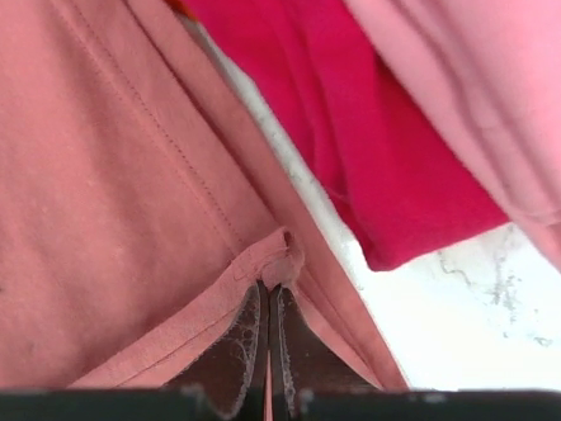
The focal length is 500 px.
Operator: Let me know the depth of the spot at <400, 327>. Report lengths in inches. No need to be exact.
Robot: It's 7 in away.
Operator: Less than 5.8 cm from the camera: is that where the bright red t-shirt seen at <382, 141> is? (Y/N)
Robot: N
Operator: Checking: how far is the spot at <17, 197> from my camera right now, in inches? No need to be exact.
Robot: 7 in.
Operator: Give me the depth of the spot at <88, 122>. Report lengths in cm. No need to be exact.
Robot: Depth: 18 cm.
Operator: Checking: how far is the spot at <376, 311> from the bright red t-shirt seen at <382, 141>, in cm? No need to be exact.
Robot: About 8 cm.
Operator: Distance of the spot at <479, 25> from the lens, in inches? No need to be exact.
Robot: Roughly 4 in.
